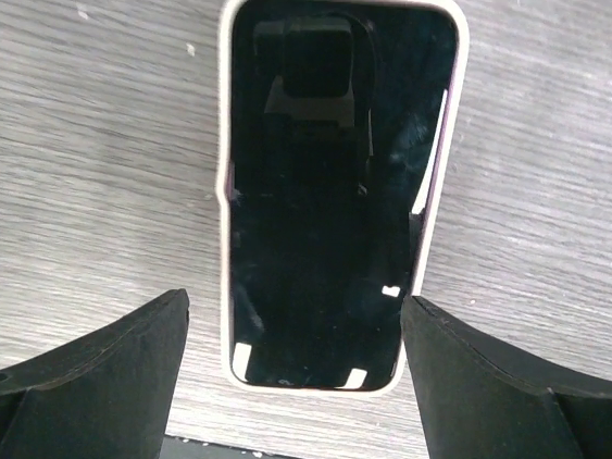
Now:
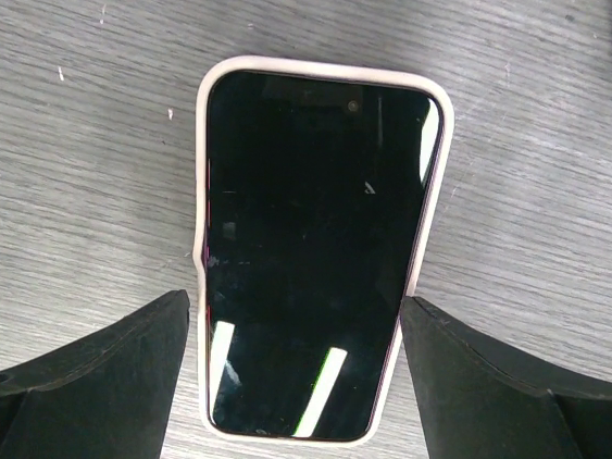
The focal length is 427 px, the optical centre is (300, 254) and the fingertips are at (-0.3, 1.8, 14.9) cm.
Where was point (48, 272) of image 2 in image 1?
[67, 223]
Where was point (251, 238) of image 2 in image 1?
[273, 173]
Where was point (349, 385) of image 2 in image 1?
[372, 327]
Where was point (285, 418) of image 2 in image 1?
[308, 366]
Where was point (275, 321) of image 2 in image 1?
[297, 261]
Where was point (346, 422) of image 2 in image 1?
[369, 369]
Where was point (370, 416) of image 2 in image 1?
[394, 361]
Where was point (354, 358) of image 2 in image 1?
[378, 297]
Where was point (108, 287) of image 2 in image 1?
[127, 237]
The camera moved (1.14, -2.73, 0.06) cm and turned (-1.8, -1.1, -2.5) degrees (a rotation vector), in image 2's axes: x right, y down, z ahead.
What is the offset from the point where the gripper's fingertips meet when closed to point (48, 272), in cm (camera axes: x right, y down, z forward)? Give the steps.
Match in image 1: (67, 223)
Lens distortion: small
With the camera's turn undone = (67, 223) rotated by (1.8, 1.1, 2.5) degrees = (79, 200)
Parallax in y = 200 - 272 = -72 px
Pixels from centre = 200 - 254 = -54 px
Depth = (focal length · move down - pixels from centre · move ahead) / parallax = (427 · (-2.73) - (-54) · 0.06) / (-72) = (-1165.71 - (-3.24)) / (-72) = -1162.47 / (-72) = 16.1 cm
Right of the camera = (x - centre x) · depth / focal length = (48 - 300) · 16.1 / 427 = -9.5 cm
Down from the camera = (y - centre y) · depth / focal length = (272 - 254) · 16.1 / 427 = 0.7 cm
Offset = (right, down, depth) - fingertips = (-9.5, 0.7, 16.1) - (-0.3, 1.8, 14.9) = (-9.2, -1.1, 1.2) cm
If I closed now, would that point be between the fingertips? no
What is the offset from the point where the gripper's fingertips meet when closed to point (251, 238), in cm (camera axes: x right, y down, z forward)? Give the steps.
Match in image 1: (273, 173)
Lens distortion: small
With the camera's turn undone = (273, 173) rotated by (1.8, 1.1, 2.5) degrees = (285, 158)
Parallax in y = 158 - 238 = -80 px
Pixels from centre = 158 - 254 = -96 px
Depth = (focal length · move down - pixels from centre · move ahead) / parallax = (427 · (-2.73) - (-96) · 0.06) / (-80) = (-1165.71 - (-5.76)) / (-80) = -1159.95 / (-80) = 14.5 cm
Right of the camera = (x - centre x) · depth / focal length = (251 - 300) · 14.5 / 427 = -1.7 cm
Down from the camera = (y - centre y) · depth / focal length = (238 - 254) · 14.5 / 427 = -0.5 cm
Offset = (right, down, depth) - fingertips = (-1.7, -0.5, 14.5) - (-0.3, 1.8, 14.9) = (-1.4, -2.3, -0.4) cm
If I closed now, would that point be between the fingertips? no
